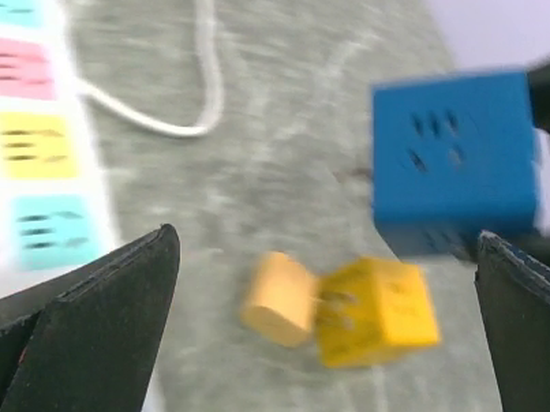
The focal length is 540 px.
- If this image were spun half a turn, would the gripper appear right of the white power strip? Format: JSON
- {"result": "no"}
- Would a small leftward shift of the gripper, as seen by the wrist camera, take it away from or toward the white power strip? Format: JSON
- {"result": "toward"}
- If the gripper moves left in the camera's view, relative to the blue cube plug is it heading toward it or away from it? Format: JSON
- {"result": "away from it"}
